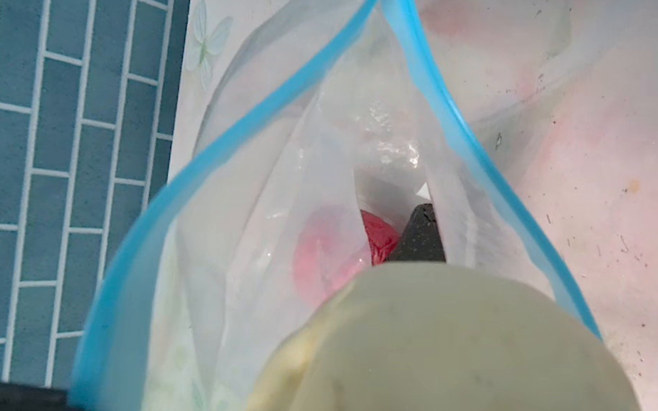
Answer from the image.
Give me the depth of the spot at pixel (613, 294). Approx. 20.9cm
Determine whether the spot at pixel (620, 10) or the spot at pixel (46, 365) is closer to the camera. The spot at pixel (620, 10)
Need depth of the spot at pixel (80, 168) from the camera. Approx. 67.9cm
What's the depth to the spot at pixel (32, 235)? Approx. 66.3cm
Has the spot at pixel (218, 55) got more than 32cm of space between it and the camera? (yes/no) Yes
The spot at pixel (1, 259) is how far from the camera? Approx. 65.2cm
